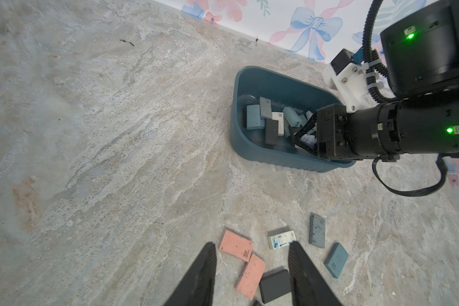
(1) From the white eraser at [278, 241], is the gripper toward the right or left edge of the image?
A) left
B) right
Solution: A)
(2) Seen in this image, does the gripper lie left or right of the dark grey eraser at [317, 229]?
A) left
B) right
Solution: A)
(3) Does the distance from the fingertips to the pink eraser at [236, 245], in a straight line, come to at most 36cm?
A) No
B) Yes
Solution: B)
(4) which way to slide the black eraser at [271, 126] so it lines up with the gripper, left or right in the photo?
A) left
B) right
Solution: A)
(5) With the pink eraser at [236, 245] as the fixed target, is the black eraser at [271, 126] moved down or up in the image?
A) down
B) up
Solution: A)
